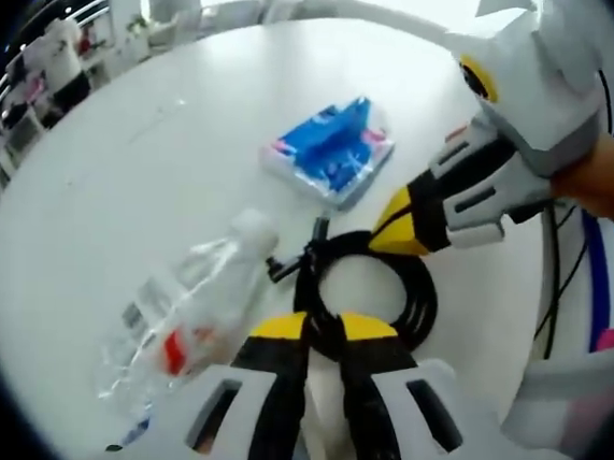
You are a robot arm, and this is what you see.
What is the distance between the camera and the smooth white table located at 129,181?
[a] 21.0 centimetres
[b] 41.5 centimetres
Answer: [a]
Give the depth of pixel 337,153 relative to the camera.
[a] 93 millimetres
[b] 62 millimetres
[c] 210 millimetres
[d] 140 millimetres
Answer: [c]
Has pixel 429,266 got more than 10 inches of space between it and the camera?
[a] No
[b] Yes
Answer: [a]
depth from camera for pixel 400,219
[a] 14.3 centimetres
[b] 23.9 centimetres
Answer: [a]
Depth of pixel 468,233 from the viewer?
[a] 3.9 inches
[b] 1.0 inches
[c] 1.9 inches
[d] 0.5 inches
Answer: [a]
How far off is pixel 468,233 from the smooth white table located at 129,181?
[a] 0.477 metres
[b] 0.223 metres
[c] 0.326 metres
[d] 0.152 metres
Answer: [c]
